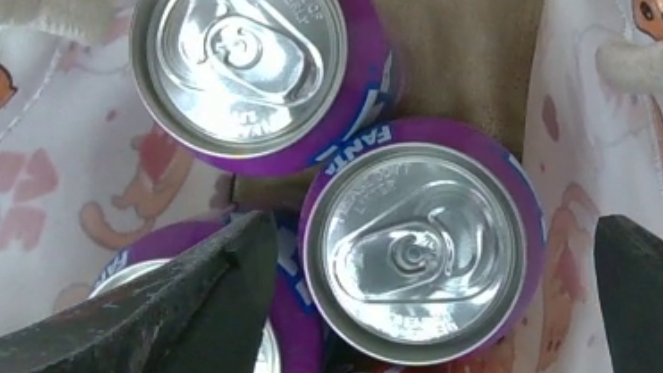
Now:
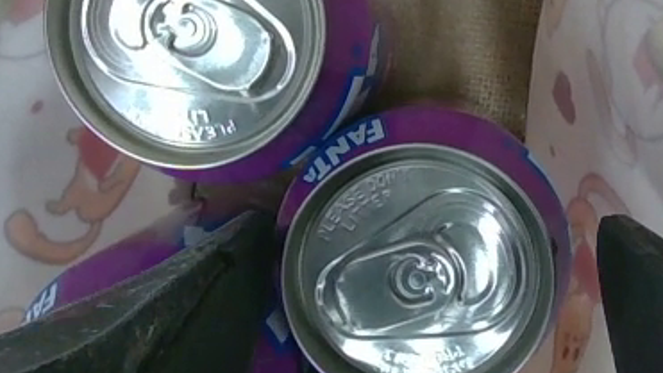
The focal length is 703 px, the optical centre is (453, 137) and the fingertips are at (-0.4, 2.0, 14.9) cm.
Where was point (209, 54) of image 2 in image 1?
[256, 68]
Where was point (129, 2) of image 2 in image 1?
[195, 27]
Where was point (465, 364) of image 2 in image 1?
[452, 327]
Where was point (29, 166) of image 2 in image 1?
[101, 165]
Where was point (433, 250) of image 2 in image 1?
[427, 229]
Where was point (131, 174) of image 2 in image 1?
[181, 178]
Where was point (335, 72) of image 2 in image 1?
[354, 85]
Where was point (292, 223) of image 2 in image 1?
[313, 208]
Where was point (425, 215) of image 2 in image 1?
[421, 201]
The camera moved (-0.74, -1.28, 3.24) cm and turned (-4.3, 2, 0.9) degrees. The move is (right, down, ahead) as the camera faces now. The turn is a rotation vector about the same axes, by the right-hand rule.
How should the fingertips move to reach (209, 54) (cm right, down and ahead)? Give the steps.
Same point in image 1: (256, 68)
Lens distortion: small
Corrected for the turn = (256, 68) rotated by (4.3, -2, -0.9) degrees = (226, 17)
Parallax in y = 17 - 54 = -37 px
Pixels from centre = 17 - 137 = -120 px
Depth = (focal length * move down - pixels from centre * move ahead) / parallax = (703 * (-1.28) - (-120) * 3.24) / (-37) = (-899.84 - (-388.8)) / (-37) = -511.04 / (-37) = 13.8 cm
Right of the camera = (x - centre x) * depth / focal length = (209 - 453) * 13.8 / 703 = -4.8 cm
Down from the camera = (y - centre y) * depth / focal length = (54 - 137) * 13.8 / 703 = -1.6 cm
Offset = (right, down, depth) - fingertips = (-4.8, -1.6, 13.8) - (-0.4, 2.0, 14.9) = (-4.4, -3.6, -1.1) cm
Would the fingertips close on that exact spot? no
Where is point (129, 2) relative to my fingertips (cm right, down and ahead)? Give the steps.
Same point in image 1: (195, 27)
Lens distortion: small
Corrected for the turn = (195, 27) rotated by (4.3, -2, -0.9) degrees = (161, -25)
Parallax in x = 161 - 129 = 32 px
Pixels from centre = 161 - 453 = -292 px
Depth = (focal length * move right - pixels from centre * move ahead) / parallax = (703 * (-0.74) - (-292) * 3.24) / 32 = (-520.22 - (-946.08)) / 32 = 425.86 / 32 = 13.3 cm
Right of the camera = (x - centre x) * depth / focal length = (129 - 453) * 13.3 / 703 = -6.1 cm
Down from the camera = (y - centre y) * depth / focal length = (2 - 137) * 13.3 / 703 = -2.6 cm
Offset = (right, down, depth) - fingertips = (-6.1, -2.6, 13.3) - (-0.4, 2.0, 14.9) = (-5.7, -4.6, -1.6) cm
Would the fingertips close on that exact spot? no
